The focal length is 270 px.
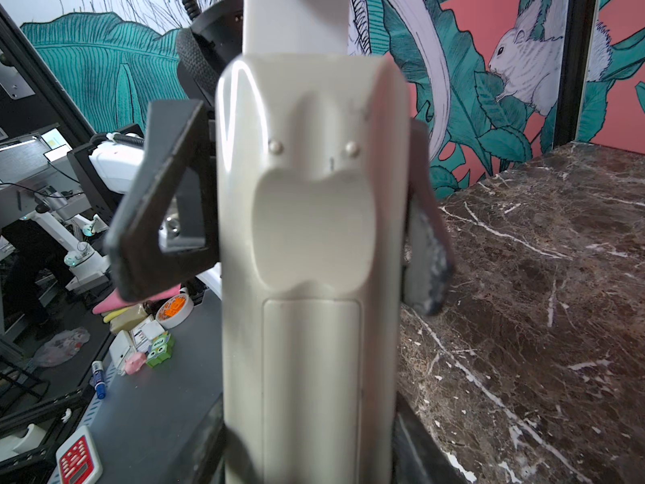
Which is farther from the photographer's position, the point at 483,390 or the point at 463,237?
the point at 463,237

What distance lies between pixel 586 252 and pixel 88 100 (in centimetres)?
90.3

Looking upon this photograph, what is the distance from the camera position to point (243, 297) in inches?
2.59

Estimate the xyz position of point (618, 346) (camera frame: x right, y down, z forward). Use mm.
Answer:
(341, 114, 333)

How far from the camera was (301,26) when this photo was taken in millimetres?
87

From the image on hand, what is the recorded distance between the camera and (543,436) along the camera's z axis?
29.1 centimetres

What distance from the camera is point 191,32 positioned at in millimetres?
167

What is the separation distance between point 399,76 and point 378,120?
0.043 ft

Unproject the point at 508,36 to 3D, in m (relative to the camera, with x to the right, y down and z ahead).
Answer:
(0.385, -0.402, 0.608)

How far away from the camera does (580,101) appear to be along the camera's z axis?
2.195 ft

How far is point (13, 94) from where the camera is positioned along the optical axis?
532 millimetres

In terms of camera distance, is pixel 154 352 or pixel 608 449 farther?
pixel 154 352

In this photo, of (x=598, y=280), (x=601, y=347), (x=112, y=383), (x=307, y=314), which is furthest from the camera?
(x=112, y=383)

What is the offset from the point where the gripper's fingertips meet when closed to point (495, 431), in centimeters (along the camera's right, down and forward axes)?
(19.6, 14.2, 21.3)

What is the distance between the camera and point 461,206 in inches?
24.94

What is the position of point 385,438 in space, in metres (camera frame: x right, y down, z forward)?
(0.016, 0.048, 0.071)

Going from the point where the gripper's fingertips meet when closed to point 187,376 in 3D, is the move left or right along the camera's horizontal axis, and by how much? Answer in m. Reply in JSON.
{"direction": "left", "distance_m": 0.257}

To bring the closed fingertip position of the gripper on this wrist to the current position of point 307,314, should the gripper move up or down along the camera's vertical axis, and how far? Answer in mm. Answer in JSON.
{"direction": "up", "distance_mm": 37}

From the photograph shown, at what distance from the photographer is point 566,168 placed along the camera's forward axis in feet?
2.004

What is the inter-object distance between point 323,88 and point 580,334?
0.456 meters

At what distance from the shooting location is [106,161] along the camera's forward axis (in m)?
0.289

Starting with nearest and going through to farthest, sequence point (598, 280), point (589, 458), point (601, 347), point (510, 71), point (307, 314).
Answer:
point (307, 314) < point (589, 458) < point (601, 347) < point (598, 280) < point (510, 71)

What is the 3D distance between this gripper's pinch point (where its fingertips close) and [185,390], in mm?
502

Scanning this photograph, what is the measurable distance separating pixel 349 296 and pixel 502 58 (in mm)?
779

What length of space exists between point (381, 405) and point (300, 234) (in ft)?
0.149

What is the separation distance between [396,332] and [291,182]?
0.044 m

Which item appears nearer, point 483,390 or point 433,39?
point 483,390
